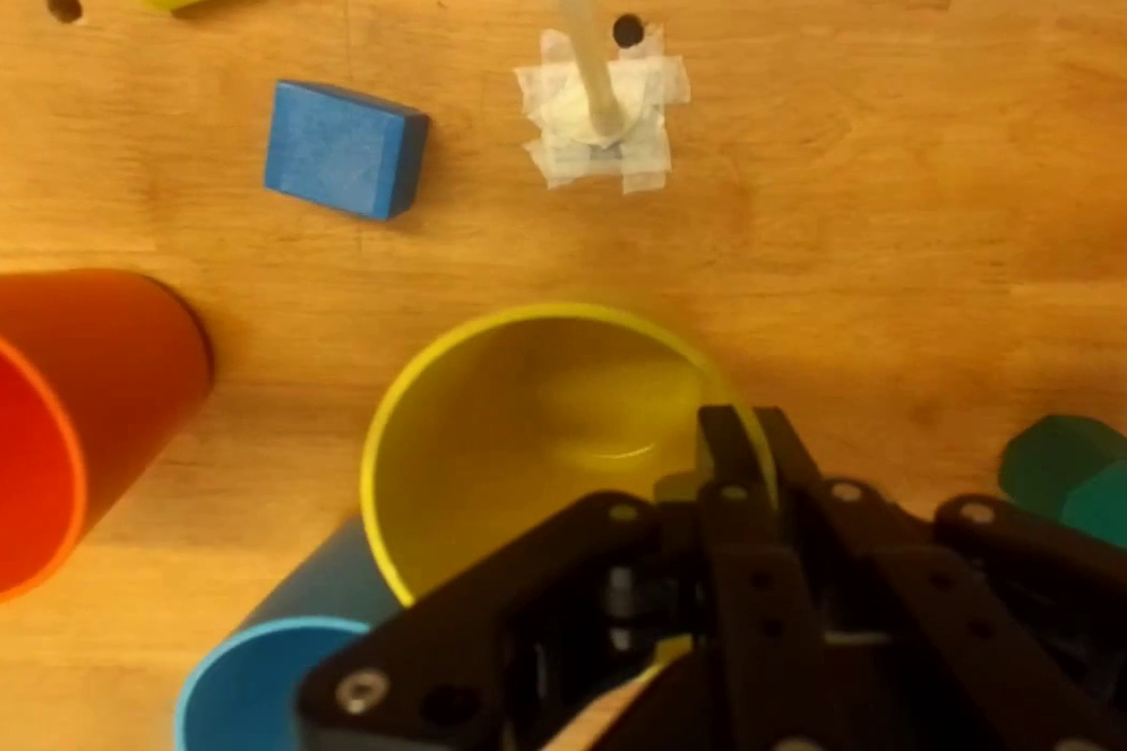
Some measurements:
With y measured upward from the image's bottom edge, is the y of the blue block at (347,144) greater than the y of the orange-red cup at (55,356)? Yes
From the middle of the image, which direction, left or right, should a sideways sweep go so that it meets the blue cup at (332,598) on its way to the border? Left
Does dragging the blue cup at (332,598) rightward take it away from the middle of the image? No
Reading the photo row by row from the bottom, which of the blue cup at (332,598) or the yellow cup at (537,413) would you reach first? The blue cup
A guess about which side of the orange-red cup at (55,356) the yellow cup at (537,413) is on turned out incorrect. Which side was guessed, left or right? Left
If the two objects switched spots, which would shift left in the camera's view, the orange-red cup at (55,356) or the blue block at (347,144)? The blue block
